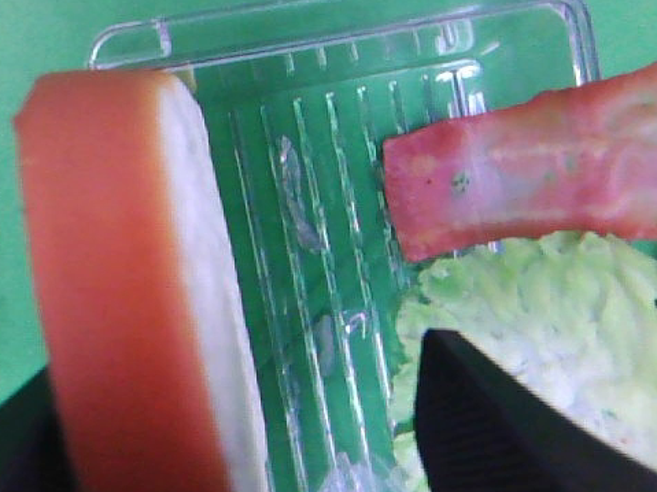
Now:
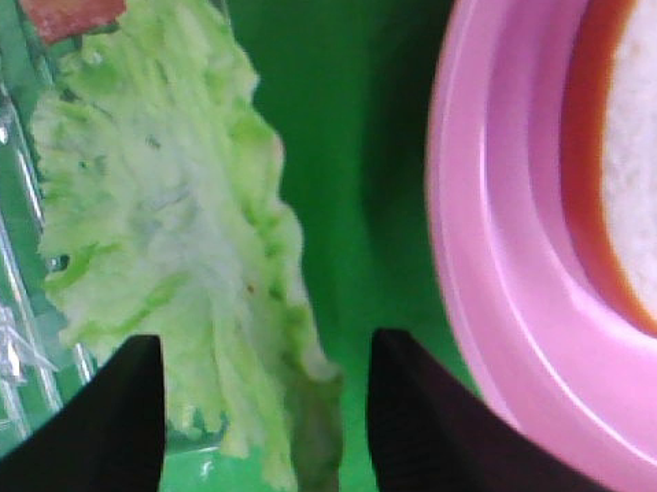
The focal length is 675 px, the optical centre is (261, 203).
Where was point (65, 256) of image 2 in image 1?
[405, 422]
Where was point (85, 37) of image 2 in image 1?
[439, 260]
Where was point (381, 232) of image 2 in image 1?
hidden
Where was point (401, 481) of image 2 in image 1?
on the gripper
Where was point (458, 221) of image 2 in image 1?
out of view
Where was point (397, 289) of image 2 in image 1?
hidden
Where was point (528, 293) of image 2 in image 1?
out of view
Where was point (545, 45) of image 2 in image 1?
out of view
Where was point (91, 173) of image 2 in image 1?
hidden
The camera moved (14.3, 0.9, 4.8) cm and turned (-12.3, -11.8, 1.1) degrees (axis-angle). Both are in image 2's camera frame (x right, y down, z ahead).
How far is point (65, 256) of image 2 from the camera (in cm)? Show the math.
Match in image 1: (405, 422)
Lens distortion: small
With the camera's turn undone = (405, 422) rotated by (12.3, 11.8, -1.1) degrees = (552, 275)
Shift in x = 552 − 65 = 487 px
Pixels from centre = 552 − 261 = 291 px
Depth = (focal length × move right − pixels from centre × move ahead) ÷ shift = (675 × 14.3 − 291 × 4.8) ÷ 487 = (9652.5 − 1396.8) ÷ 487 = 8255.7 ÷ 487 = 17.0 cm
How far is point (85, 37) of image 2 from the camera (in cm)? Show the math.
Match in image 1: (439, 260)
Lens distortion: small
With the camera's turn undone = (439, 260) rotated by (12.3, 11.8, -1.1) degrees = (600, 107)
Shift in x = 600 − 85 = 515 px
Pixels from centre = 600 − 261 = 339 px
Depth = (focal length × move right − pixels from centre × move ahead) ÷ shift = (675 × 14.3 − 339 × 4.8) ÷ 515 = (9652.5 − 1627.2) ÷ 515 = 8025.3 ÷ 515 = 15.6 cm
